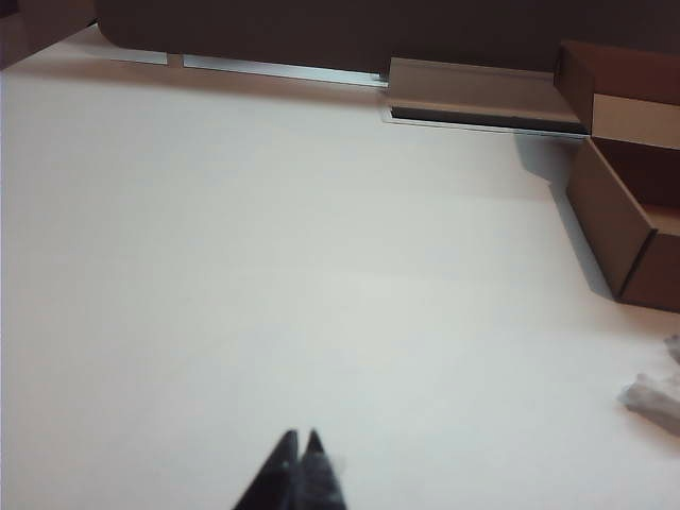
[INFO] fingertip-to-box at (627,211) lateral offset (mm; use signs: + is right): 213
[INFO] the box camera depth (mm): 360
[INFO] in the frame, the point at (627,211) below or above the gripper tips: above
